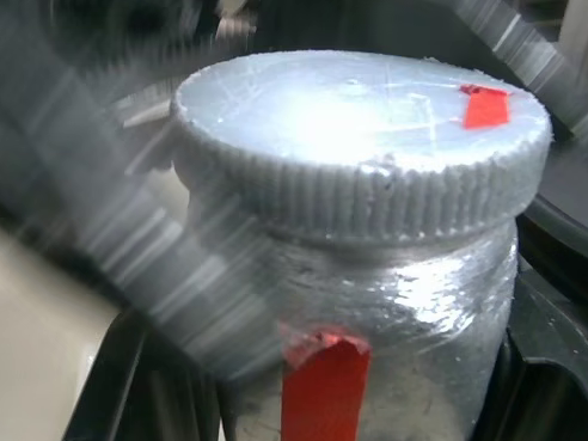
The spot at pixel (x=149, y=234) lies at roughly 6.7 centimetres from the camera.
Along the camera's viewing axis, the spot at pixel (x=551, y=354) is 6.3 centimetres out.
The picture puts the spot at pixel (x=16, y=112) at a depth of 5.5 centimetres.
